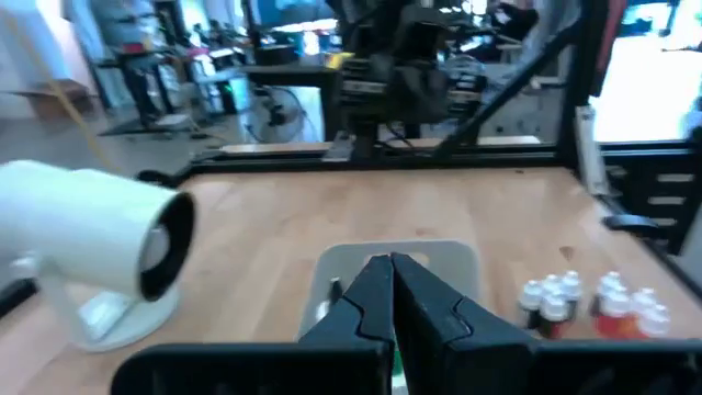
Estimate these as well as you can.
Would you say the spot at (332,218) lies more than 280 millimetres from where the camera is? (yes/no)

yes

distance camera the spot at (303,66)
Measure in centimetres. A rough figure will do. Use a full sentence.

The spot at (303,66) appears at a camera distance of 116 centimetres.

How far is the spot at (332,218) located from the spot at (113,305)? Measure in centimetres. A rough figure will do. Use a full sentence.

Taking depth into account, the spot at (332,218) and the spot at (113,305) are 29 centimetres apart.

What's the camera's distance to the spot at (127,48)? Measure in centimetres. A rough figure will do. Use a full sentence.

The spot at (127,48) is at a depth of 416 centimetres.

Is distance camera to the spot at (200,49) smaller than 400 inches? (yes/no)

yes

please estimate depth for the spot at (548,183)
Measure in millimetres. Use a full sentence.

The spot at (548,183) appears at a camera distance of 582 millimetres.

